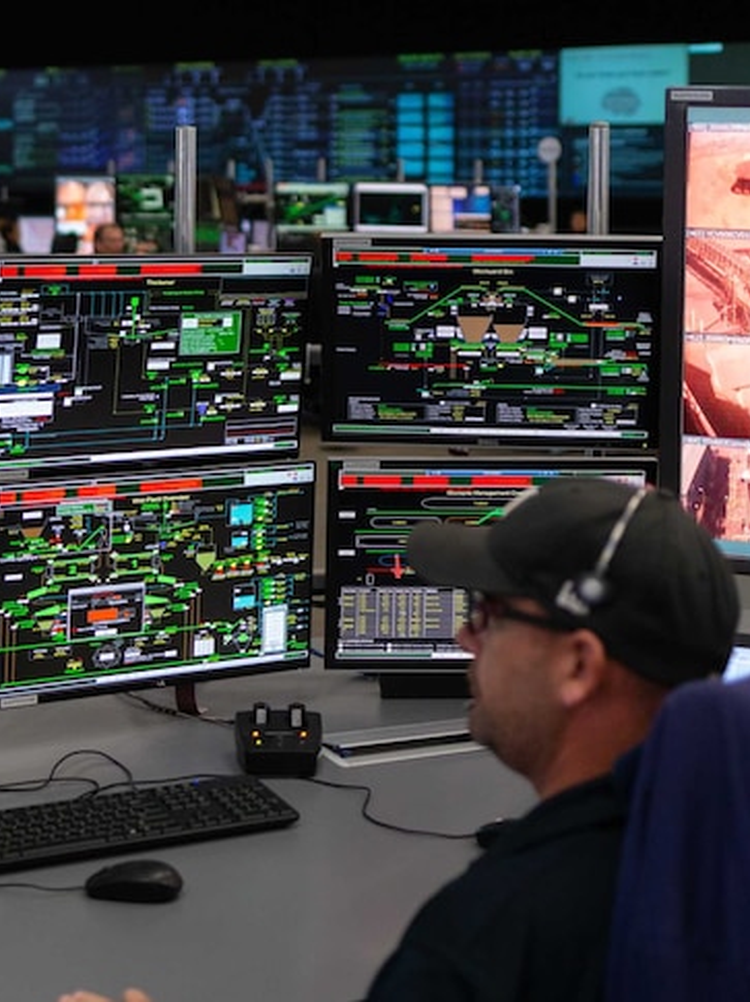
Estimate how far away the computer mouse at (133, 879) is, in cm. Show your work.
Opposite edges: (84, 882), (183, 881)
True size ≈ 11.2 cm
Size in pixels = √((183 - 84)² + (882 - 881)²) = 99 px
Focal length ≈ 1820 px
Depth = focal length · true size / size in pixels = 1820 · 11.2 / 99 = 205.9 cm
